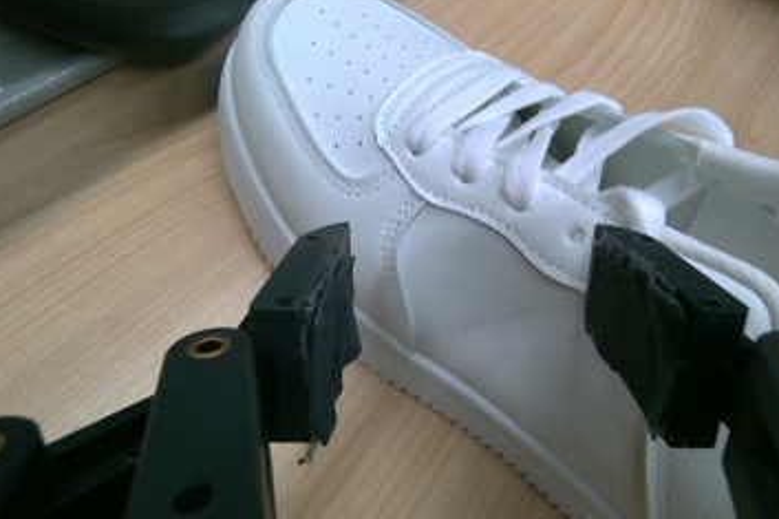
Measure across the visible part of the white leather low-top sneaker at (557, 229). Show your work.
True size: about 11.0 cm
Edge pixels: (483, 437), (604, 98)
Apparent size = sqrt((604 - 483)^2 + (437 - 98)^2) = 360 px
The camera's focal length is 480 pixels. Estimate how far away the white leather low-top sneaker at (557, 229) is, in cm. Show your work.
Distance from the camera = focal length * true size / apparent size = 480 * 11.0 / 360 = 14.7 cm
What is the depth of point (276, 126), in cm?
14.7
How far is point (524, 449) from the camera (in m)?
0.14
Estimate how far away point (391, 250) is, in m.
0.14
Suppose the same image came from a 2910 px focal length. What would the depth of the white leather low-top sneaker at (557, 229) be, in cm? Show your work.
Distance from the camera = focal length * true size / apparent size = 2910 * 11.0 / 360 = 88.9 cm
